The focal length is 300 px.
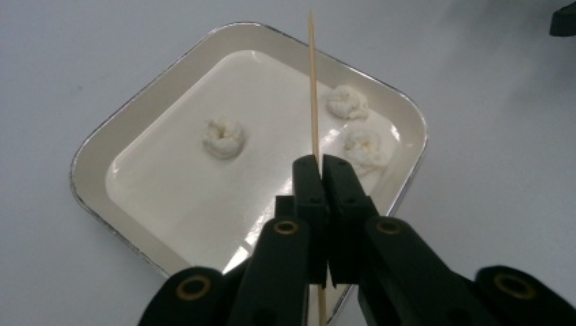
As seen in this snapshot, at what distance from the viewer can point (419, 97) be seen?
197 millimetres

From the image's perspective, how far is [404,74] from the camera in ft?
0.67

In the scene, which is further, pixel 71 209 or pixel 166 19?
pixel 166 19

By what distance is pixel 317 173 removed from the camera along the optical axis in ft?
0.31

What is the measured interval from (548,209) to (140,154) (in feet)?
0.76

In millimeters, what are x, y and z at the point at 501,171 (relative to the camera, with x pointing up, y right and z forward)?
(-5, 126, 172)

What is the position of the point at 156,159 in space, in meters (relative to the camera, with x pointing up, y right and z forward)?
(0.002, -0.076, 0.169)

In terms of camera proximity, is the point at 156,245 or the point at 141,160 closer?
the point at 156,245

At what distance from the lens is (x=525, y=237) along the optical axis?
6.11 inches

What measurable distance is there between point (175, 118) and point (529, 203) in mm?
211

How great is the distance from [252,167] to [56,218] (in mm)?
106

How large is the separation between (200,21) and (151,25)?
37mm

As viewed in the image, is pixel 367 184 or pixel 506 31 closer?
pixel 367 184

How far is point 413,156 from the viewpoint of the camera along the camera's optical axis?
0.16 m

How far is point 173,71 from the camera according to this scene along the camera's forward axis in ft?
0.59

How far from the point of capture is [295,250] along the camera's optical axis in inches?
2.49

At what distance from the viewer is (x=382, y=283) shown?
0.203ft

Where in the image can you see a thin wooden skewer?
(313, 87)
